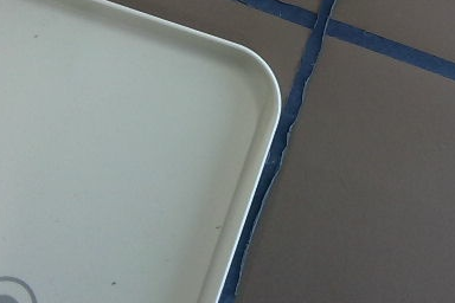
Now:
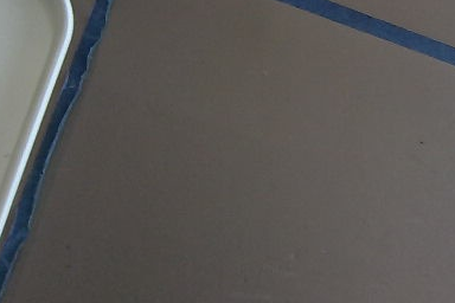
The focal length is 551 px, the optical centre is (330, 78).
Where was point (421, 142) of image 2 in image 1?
out of view
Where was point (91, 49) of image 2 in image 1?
[290, 127]
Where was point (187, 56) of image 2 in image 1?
[373, 132]
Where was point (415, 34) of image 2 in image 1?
out of view
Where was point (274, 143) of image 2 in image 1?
[451, 213]
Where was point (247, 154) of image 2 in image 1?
[427, 223]
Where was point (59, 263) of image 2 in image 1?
out of view
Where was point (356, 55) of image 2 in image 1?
out of view
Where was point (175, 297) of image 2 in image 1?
out of view
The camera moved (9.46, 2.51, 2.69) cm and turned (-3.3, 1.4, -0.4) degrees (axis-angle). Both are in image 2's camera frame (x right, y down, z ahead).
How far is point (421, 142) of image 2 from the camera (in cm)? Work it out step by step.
Match in image 1: out of view, so can't triangulate
Depth by eye ≈ 31.9 cm
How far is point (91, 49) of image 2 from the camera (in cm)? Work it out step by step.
Match in image 1: (290, 127)
Lens distortion: small
Corrected for the turn = (290, 127) rotated by (3.3, -1.4, 0.4) degrees = (276, 95)
Shift in x = 276 − 91 = 185 px
Pixels from centre = 276 − 330 = -54 px
Depth = (focal length × move right − pixels from centre × move ahead) / shift = (551 × 9.46 − (-54) × 2.69) / 185 = (5212.46 − (-145.26)) / 185 = 5357.72 / 185 = 29.0 cm
